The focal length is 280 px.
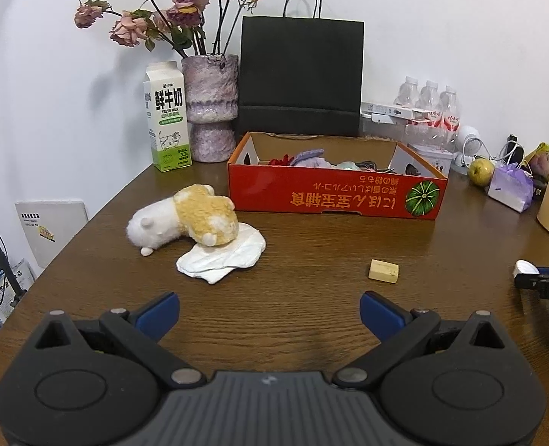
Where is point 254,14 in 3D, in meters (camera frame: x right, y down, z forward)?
(-0.044, -0.493, 0.537)

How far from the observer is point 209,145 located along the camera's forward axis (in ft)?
1.938

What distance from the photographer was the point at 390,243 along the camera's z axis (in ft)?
1.127

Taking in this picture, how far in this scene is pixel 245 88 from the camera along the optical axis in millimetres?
534

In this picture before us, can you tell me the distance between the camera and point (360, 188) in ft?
1.242

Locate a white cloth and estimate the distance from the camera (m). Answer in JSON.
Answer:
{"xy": [226, 259], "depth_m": 0.288}

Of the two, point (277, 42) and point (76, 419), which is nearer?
point (76, 419)

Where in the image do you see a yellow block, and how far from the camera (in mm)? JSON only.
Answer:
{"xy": [384, 270], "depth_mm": 277}

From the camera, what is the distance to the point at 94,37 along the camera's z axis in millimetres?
538

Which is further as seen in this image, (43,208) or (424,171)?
(43,208)

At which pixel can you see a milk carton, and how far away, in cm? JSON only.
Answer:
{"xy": [167, 117], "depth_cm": 51.6}

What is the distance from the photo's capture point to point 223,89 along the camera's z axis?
0.528m

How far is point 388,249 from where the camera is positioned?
328mm

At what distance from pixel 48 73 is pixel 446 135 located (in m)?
1.165

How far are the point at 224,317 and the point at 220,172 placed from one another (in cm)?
37.6

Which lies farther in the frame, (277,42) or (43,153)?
(43,153)

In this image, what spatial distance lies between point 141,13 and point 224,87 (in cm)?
25.2

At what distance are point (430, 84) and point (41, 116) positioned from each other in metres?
1.151

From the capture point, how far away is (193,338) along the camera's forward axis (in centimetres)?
21.5

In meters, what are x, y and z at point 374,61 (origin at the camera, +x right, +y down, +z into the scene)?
(0.247, -0.396, 0.583)

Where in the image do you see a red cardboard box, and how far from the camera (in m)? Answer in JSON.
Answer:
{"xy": [332, 195], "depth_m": 0.386}
